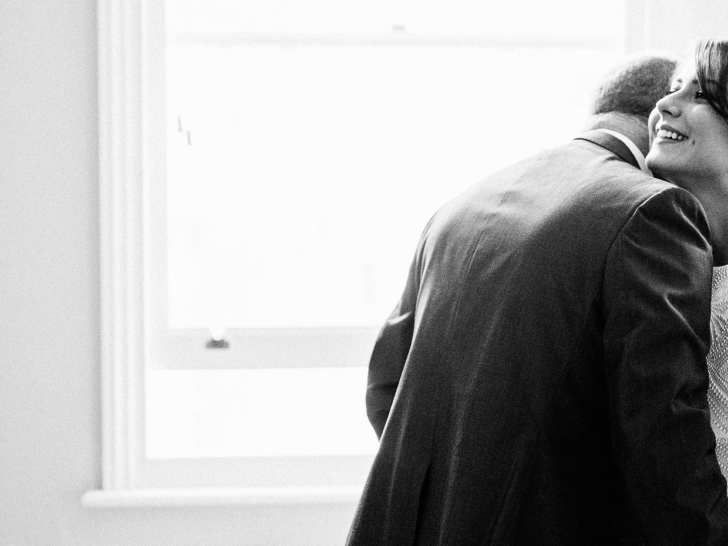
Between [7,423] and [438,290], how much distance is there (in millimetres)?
1370

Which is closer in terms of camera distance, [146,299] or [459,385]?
[459,385]

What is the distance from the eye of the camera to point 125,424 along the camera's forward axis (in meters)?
2.82

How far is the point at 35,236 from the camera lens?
281 cm

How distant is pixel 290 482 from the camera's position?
2.85 metres

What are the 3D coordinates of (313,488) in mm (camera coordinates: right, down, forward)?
(-108, 476, 2808)

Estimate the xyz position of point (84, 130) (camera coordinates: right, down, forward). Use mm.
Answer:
(-604, -313, 2789)

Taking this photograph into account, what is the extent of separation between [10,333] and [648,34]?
61.3 inches

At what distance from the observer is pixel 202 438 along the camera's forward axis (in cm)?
296

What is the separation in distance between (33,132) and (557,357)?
1.53 metres

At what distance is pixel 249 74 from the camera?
286cm

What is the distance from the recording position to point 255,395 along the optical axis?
294cm

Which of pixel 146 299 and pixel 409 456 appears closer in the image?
pixel 409 456

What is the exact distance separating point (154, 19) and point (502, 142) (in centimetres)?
82

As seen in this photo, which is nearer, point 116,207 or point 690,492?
point 690,492

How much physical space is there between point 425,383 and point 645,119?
56cm

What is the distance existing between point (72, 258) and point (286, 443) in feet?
2.08

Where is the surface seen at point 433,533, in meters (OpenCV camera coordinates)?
(0.10, 0.37, 1.81)

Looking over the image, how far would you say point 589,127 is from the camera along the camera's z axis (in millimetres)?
1960

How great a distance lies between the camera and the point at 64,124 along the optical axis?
2790 mm

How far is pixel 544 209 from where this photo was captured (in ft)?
5.72
